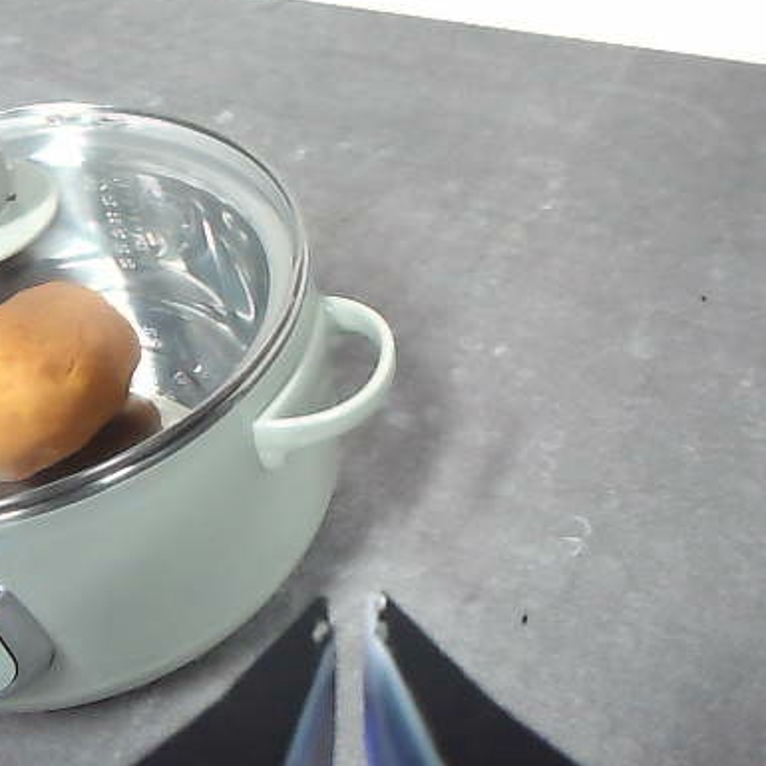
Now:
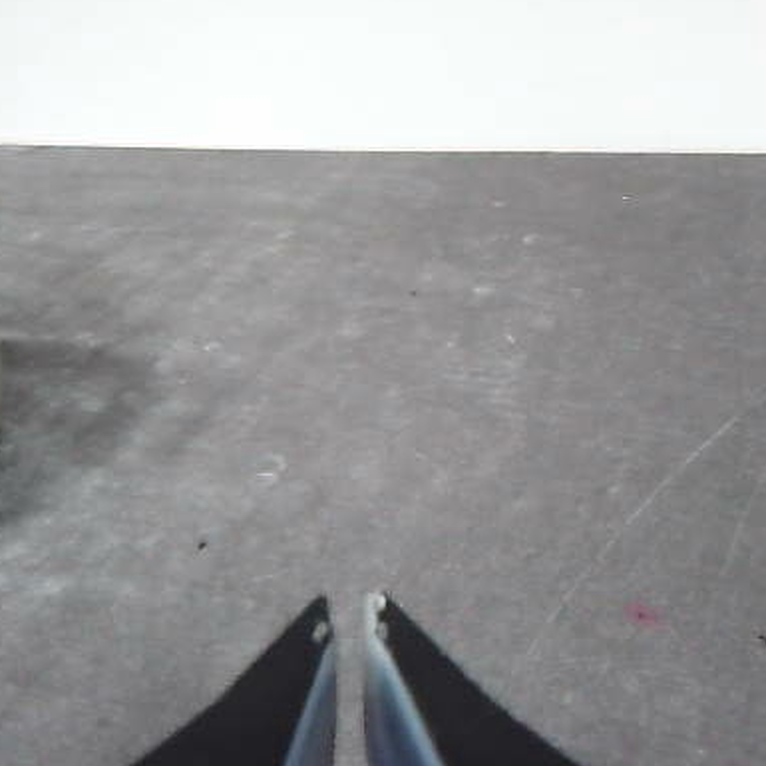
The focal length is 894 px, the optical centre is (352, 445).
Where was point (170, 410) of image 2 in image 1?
[472, 438]
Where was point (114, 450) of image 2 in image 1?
[427, 485]
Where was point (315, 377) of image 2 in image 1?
[609, 411]
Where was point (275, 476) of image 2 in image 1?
[583, 543]
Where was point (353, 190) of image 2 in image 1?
[626, 114]
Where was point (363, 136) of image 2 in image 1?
[635, 28]
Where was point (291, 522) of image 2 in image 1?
[605, 605]
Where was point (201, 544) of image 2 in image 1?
[524, 617]
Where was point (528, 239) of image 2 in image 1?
out of view
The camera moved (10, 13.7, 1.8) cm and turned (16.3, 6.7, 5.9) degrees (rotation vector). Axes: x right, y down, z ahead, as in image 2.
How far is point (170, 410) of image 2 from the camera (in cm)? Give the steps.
Same point in image 1: (472, 438)
Lens distortion: small
With the camera's turn undone = (472, 438) rotated by (-16.3, -6.7, -5.9) degrees = (381, 690)
Disparity in y = 690 - 410 = 280 px
Pixels from centre = 690 - 445 = 245 px
Depth = (focal length * move down - pixels from centre * move ahead) / disparity = (894 * 13.7 - 245 * 1.8) / 280 = (12247.8 - 441) / 280 = 11806.8 / 280 = 42.2 cm
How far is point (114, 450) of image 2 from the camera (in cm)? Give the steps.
Same point in image 1: (427, 485)
Lens distortion: small
With the camera's turn undone = (427, 485) rotated by (-16.3, -6.7, -5.9) degrees = (341, 747)
Disparity in y = 747 - 450 = 297 px
Pixels from centre = 747 - 445 = 302 px
Depth = (focal length * move down - pixels from centre * move ahead) / disparity = (894 * 13.7 - 302 * 1.8) / 297 = (12247.8 - 543.6) / 297 = 11704.2 / 297 = 39.4 cm
